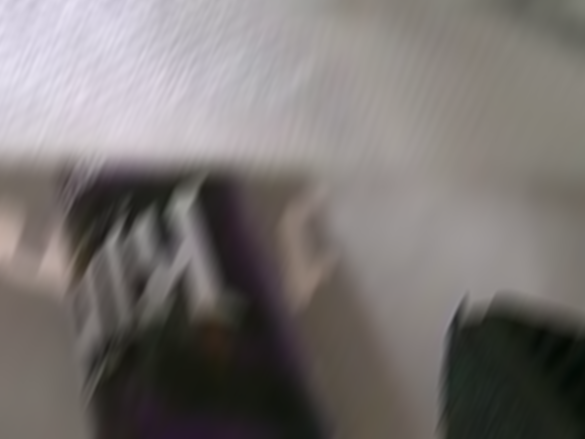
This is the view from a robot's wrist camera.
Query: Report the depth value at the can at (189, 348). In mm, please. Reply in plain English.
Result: About 193 millimeters from the camera.
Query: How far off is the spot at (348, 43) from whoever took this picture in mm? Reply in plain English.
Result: Close to 99 millimeters.
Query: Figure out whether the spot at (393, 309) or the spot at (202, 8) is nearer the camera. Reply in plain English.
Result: I'd say the spot at (202, 8).
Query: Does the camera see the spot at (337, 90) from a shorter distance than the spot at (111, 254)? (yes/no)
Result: Yes.
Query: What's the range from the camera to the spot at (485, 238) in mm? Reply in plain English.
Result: Its depth is about 308 millimeters.
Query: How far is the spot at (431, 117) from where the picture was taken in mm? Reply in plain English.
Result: About 106 millimeters.
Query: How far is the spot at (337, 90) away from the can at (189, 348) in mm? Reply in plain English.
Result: ~104 millimeters
